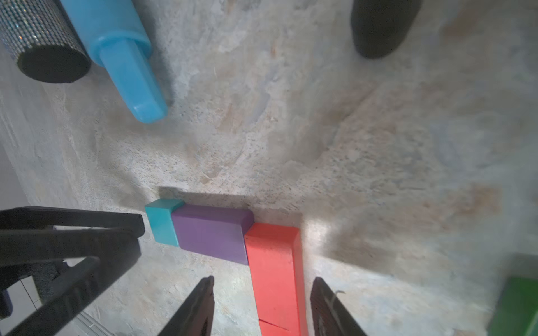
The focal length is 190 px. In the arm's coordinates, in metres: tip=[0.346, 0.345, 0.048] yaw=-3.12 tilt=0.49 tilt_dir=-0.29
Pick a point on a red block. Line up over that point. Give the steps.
Red block: at (273, 256)
Spot straight below the gripper: (273, 265)
Offset right in the image ≈ 0.000 m
Offset up in the image ≈ 0.006 m
Image right, in the arm's axes = (cos(yaw), sin(yaw)) = (cos(-3.12), sin(-3.12)) = (-1.000, -0.022)
Image up, in the arm's axes = (-sin(yaw), cos(yaw)) = (0.022, -1.000)
Move = offset right × image right + offset up × image up = 0.000 × (-1.000, -0.022) + 0.006 × (0.022, -1.000) = (0.000, -0.006) m
Target = tip + move = (0.346, 0.345) + (0.000, -0.006) = (0.346, 0.339) m
Length of the move = √(0.000² + (-0.006)²) = 0.006 m
Lined up to begin with (within 0.02 m)? 0.006 < 0.02, so yes
